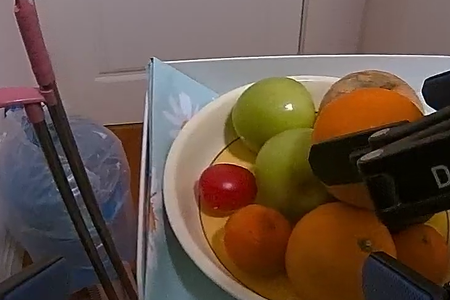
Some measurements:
[request] Assuming x increases rightward, does the orange near (333, 239) have a smaller x-coordinate than the image's centre pixel?
[reply] no
[request] If a printer prints this photo starting from its top edge, which of the orange near (333, 239) or the green apple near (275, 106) gets printed first?
[reply] the green apple
